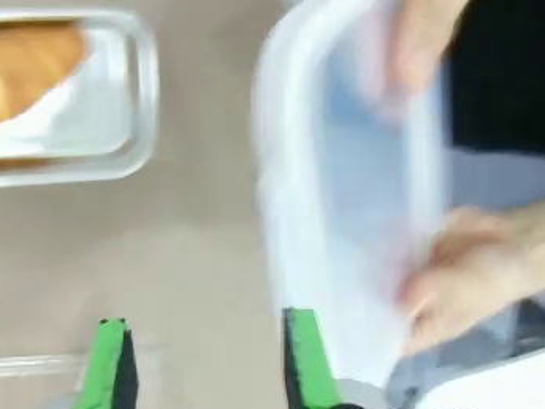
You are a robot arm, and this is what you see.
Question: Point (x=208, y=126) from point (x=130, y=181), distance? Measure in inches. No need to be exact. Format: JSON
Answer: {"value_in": 3}

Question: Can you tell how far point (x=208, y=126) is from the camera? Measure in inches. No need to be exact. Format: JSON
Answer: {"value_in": 19}

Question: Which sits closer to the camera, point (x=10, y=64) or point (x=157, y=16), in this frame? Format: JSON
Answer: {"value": "point (x=10, y=64)"}

